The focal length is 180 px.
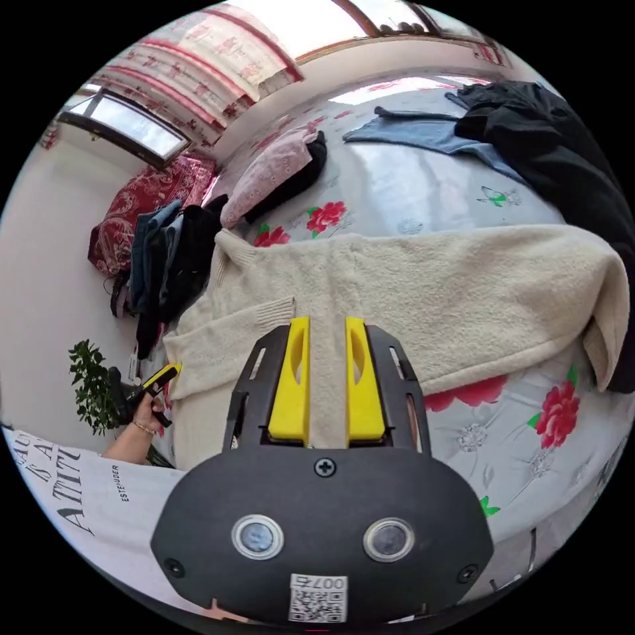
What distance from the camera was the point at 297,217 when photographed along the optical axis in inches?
13.18

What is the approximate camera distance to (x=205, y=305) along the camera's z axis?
1.372 feet

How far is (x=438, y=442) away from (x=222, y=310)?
432mm

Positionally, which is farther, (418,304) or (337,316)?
(337,316)

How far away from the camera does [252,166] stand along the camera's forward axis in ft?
1.059

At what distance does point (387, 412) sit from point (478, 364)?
14.6 centimetres

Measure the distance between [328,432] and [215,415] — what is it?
0.245 m

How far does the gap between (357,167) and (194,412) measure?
640mm

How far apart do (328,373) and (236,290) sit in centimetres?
27.0

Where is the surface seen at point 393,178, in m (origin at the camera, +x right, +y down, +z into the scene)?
(0.130, -0.253, 0.245)

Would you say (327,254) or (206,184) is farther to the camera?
(206,184)

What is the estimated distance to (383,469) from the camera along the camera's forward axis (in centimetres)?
4.2

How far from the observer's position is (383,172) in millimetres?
259

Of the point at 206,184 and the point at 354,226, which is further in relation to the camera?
the point at 206,184

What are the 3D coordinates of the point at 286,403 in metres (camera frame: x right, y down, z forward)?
(-0.013, 0.031, 0.069)

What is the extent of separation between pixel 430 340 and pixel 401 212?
189 mm

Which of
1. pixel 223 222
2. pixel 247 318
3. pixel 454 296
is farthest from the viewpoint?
pixel 223 222

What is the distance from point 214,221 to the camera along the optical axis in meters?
0.420

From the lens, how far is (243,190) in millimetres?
331

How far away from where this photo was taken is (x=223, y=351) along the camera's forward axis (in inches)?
12.78

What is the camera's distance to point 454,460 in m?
0.130

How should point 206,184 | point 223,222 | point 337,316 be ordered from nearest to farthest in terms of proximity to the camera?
point 337,316 < point 223,222 < point 206,184

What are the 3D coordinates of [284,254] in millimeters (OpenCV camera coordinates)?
(-59, -124, 309)
